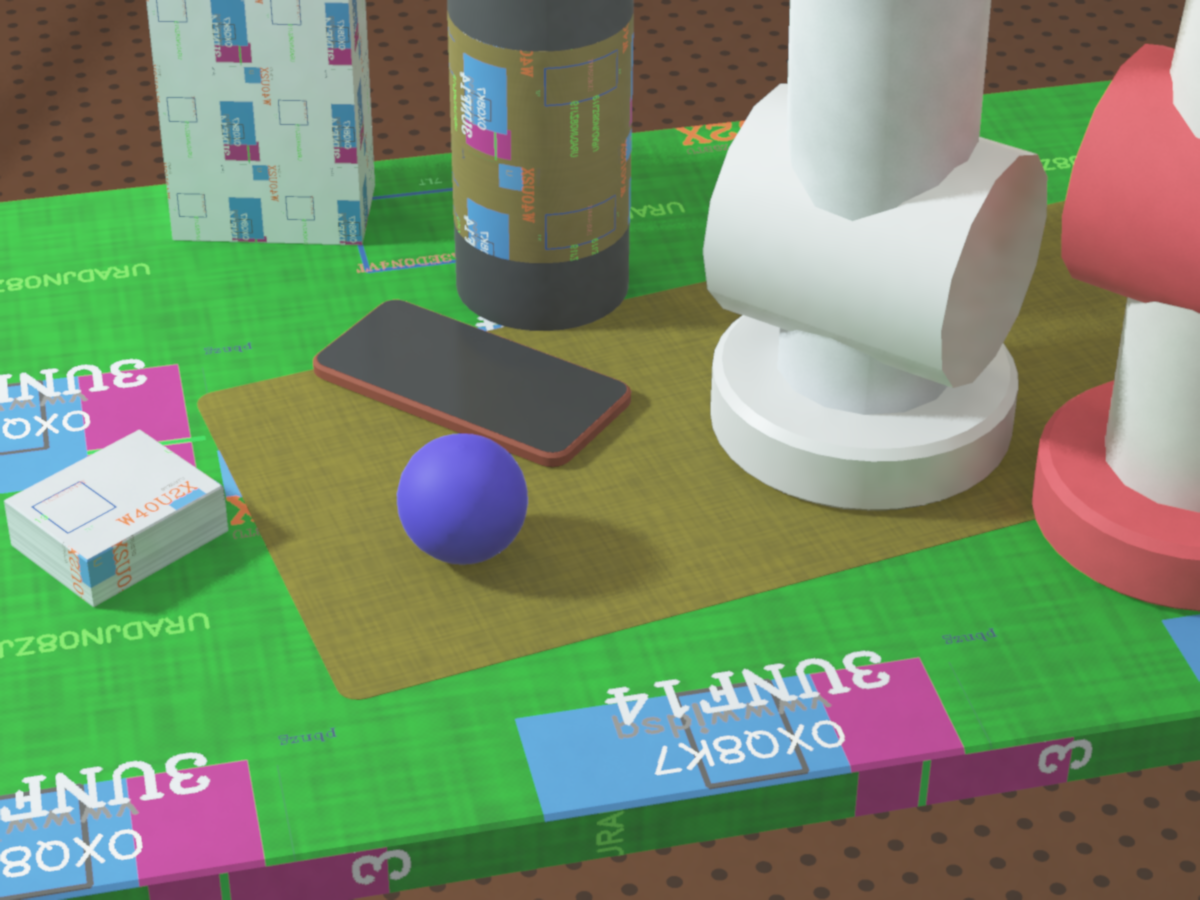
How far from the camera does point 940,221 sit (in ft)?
3.53

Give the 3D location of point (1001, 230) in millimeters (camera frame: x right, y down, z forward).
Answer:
(174, -95, 1107)

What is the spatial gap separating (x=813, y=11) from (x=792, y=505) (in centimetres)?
23.2

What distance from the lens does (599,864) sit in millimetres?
2268

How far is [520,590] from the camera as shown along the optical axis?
1107mm

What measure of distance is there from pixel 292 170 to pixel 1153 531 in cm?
48.1

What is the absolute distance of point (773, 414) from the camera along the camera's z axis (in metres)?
1.15

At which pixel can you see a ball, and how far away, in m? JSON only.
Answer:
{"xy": [462, 499], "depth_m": 1.083}

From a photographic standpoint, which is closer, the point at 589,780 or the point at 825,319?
the point at 589,780

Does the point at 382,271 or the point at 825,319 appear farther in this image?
the point at 382,271

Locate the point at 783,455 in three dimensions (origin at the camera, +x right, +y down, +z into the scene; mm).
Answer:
(82, 2, 1146)

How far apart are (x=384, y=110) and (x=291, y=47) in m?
2.11

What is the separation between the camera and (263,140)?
1.29m

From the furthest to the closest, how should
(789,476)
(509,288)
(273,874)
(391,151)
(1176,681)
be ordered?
1. (391,151)
2. (509,288)
3. (789,476)
4. (1176,681)
5. (273,874)

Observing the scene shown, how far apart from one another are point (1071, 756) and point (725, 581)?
0.551ft

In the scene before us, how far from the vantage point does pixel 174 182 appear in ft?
4.30

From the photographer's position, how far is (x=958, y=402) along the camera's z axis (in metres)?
1.16

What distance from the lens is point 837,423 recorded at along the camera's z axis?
114.7 centimetres
